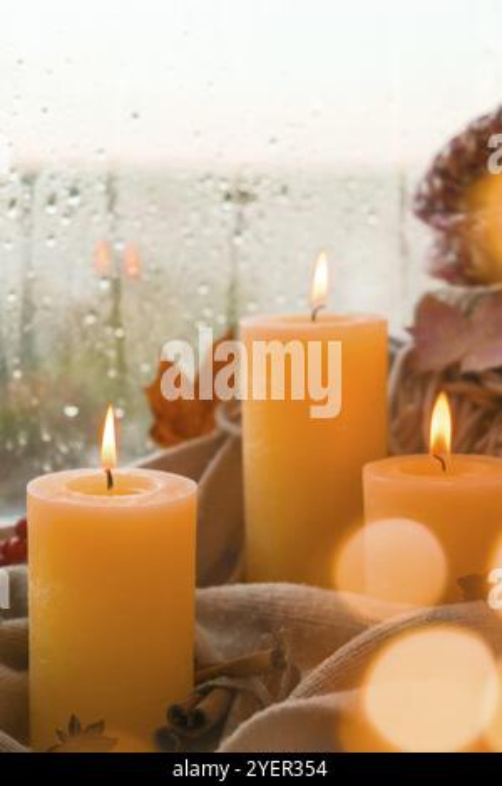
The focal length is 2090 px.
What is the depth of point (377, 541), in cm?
88.3
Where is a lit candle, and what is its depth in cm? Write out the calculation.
Location: (109, 604)
Edges: (99, 748), (112, 417)
Size in the image = √((112 - 99)² + (748 - 417)²) = 331 px
True size ≈ 13.0 cm
Depth = focal length · true size / size in the image = 2090 · 13.0 / 331 = 82.1 cm
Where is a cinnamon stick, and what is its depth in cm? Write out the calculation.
Location: (245, 666)
Edges: (196, 676), (285, 656)
Size in the image = √((285 - 196)² + (676 - 656)²) = 91 px
True size ≈ 3.7 cm
Depth = focal length · true size / size in the image = 2090 · 3.7 / 91 = 85.0 cm
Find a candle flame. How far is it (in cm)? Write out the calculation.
Location: (109, 442)
Edges: (107, 469), (111, 405)
Size in the image = √((111 - 107)² + (469 - 405)²) = 64 px
True size ≈ 2.6 cm
Depth = focal length · true size / size in the image = 2090 · 2.6 / 64 = 84.9 cm
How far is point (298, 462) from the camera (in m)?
0.94
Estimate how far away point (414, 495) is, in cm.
87.4
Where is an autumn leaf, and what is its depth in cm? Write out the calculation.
Location: (181, 408)
Edges: (159, 444), (226, 335)
Size in the image = √((226 - 159)² + (444 - 335)²) = 128 px
True size ≈ 6.9 cm
Depth = focal length · true size / size in the image = 2090 · 6.9 / 128 = 112.7 cm
